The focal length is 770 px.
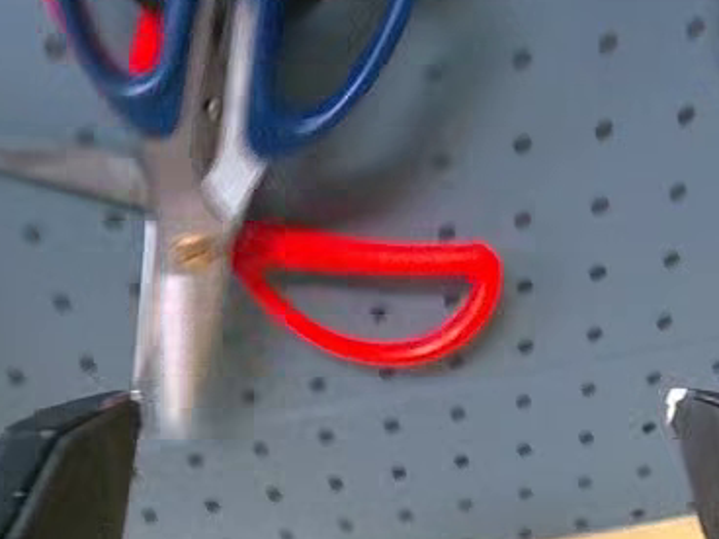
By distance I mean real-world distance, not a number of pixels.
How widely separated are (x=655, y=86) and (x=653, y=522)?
18.8cm

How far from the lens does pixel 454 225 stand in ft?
0.800

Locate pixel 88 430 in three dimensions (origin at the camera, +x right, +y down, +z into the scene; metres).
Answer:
(-0.029, 0.018, 0.081)

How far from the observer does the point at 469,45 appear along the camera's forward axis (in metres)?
0.218

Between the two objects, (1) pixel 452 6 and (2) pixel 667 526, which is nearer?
(1) pixel 452 6

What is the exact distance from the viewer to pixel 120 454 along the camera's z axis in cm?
9.1

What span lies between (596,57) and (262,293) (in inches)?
4.65

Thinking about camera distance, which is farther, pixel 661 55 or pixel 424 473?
pixel 424 473

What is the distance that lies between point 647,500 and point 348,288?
6.74 inches

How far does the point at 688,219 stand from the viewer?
10.01 inches

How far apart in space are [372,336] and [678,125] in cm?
11.4

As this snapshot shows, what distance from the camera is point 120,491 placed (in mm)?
90

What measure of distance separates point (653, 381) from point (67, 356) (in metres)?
0.212

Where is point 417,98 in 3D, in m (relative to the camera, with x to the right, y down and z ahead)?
(0.016, -0.048, 0.222)

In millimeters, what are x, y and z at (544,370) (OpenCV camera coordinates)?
(66, 37, 277)

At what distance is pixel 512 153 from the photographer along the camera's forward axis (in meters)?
0.235

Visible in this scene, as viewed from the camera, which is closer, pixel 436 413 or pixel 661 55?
pixel 661 55

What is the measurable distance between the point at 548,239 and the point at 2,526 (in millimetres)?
210

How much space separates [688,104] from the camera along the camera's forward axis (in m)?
0.236

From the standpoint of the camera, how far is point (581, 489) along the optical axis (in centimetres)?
30.8

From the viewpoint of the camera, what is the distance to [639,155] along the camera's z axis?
0.793 ft
